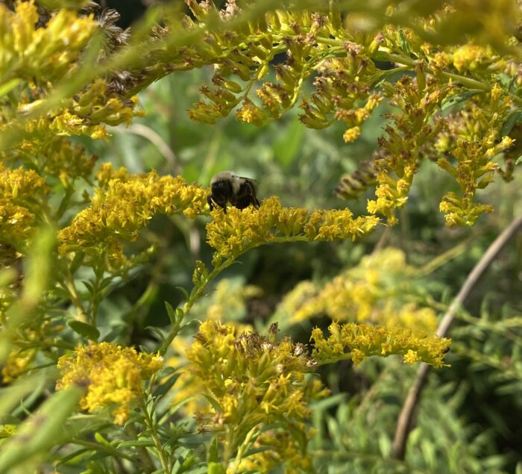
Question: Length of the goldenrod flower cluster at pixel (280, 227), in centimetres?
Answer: It's about 5.0 cm long.

